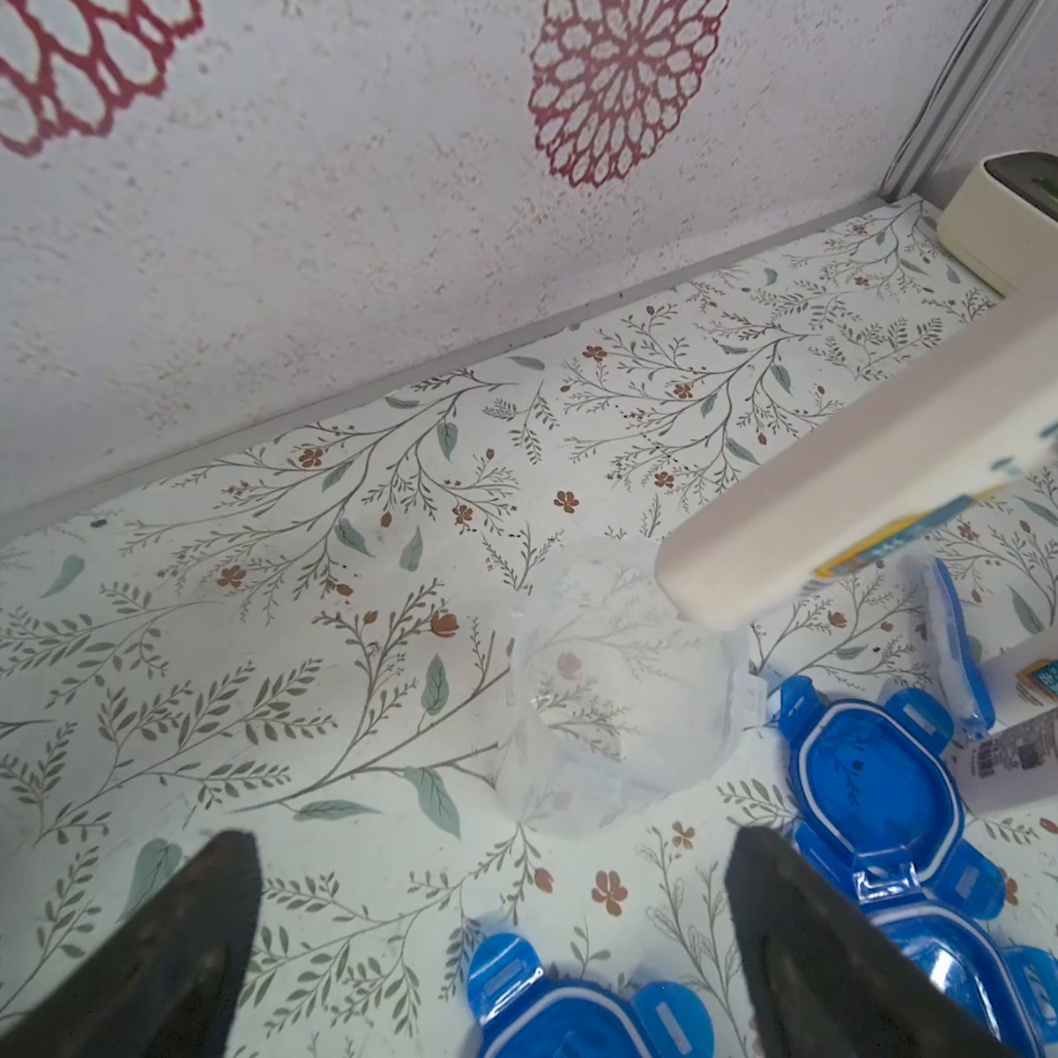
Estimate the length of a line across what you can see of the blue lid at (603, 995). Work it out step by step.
Actual size ≈ 9.5 cm
Edges: (467, 995), (696, 995)
Apparent size = 696 - 467 = 229 px
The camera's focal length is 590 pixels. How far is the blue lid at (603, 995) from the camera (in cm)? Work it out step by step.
Distance = focal length × actual size / apparent size = 590 × 9.5 / 229 = 24.5 cm
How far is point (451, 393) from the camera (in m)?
0.436
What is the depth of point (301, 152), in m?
0.307
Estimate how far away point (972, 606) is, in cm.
38.3
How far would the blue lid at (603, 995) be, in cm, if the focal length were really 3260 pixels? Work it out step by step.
Distance = focal length × actual size / apparent size = 3260 × 9.5 / 229 = 135.2 cm
